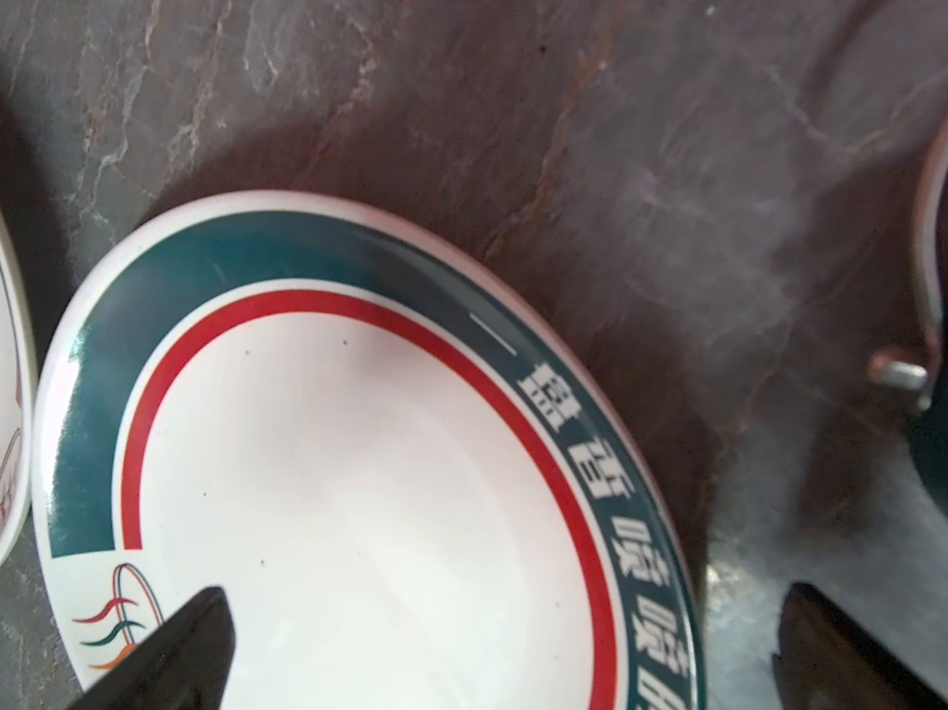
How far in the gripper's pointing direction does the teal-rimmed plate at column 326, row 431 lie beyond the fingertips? 4.8 cm
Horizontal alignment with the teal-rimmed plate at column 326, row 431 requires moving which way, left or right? left
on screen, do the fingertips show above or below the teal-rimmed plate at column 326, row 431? below
